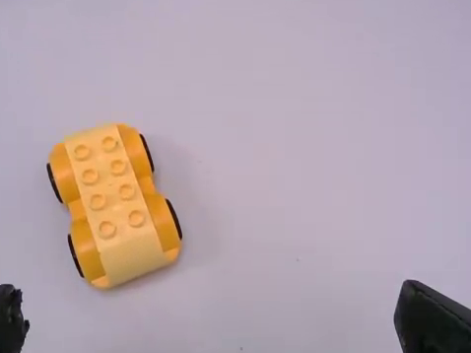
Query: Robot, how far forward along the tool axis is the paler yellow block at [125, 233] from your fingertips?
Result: Close to 9.4 cm.
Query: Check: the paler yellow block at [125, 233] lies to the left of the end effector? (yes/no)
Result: yes
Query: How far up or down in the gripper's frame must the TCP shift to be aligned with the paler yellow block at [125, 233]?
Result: Go 4.8 cm down.
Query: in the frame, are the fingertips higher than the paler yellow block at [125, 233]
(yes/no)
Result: No.
